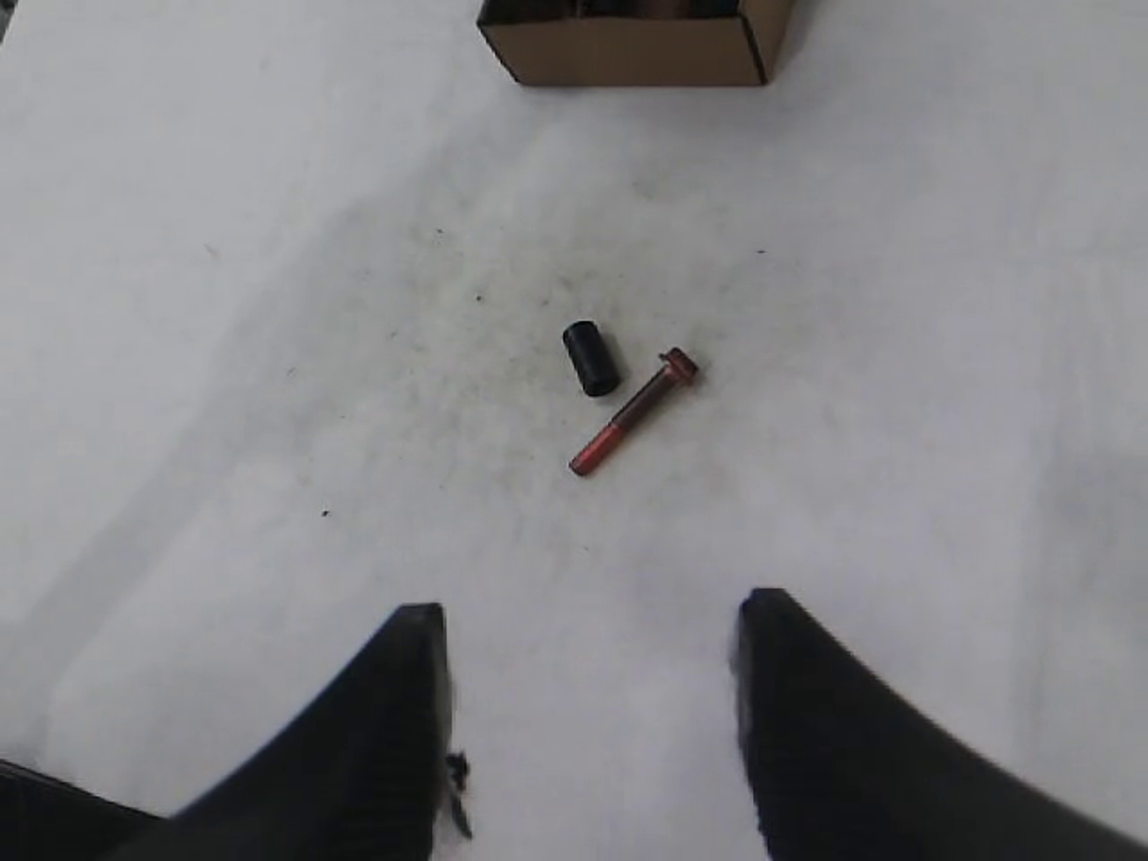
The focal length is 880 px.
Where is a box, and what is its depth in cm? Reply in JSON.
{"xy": [628, 51], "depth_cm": 45.3}
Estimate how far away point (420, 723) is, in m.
0.108
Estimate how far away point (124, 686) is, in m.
0.470
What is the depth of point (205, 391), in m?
0.523
